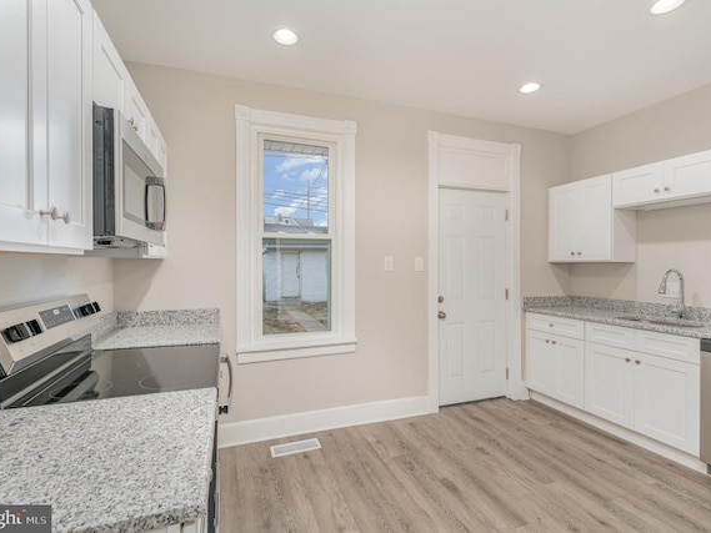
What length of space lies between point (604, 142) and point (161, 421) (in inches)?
166

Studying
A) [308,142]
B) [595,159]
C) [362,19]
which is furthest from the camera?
[595,159]

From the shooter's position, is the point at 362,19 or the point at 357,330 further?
the point at 357,330

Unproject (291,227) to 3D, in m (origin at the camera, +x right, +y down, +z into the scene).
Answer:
(-0.51, -0.31, 2.98)

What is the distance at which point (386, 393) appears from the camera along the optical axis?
317 centimetres

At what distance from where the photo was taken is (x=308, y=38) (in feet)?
7.44

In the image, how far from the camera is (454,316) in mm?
3445

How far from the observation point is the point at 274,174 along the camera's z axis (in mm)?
2940

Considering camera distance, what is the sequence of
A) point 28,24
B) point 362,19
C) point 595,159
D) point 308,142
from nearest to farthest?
point 28,24 < point 362,19 < point 308,142 < point 595,159

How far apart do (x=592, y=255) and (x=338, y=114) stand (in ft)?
8.47

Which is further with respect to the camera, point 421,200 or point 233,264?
point 421,200

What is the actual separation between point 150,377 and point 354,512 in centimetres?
131

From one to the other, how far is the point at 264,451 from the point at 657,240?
363 cm

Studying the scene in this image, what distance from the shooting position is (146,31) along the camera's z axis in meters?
2.22

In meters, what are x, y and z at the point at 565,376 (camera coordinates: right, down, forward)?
(1.86, 0.97, 3.18)

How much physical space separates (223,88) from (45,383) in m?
2.23

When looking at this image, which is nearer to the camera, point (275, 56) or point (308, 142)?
point (275, 56)

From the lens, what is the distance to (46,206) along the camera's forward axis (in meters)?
0.94

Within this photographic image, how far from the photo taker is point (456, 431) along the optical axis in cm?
291

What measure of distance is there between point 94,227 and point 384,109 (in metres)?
2.55

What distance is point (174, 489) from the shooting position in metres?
0.72

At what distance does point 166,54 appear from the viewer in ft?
8.06

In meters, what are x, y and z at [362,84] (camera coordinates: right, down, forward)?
(0.06, -1.42, 2.84)
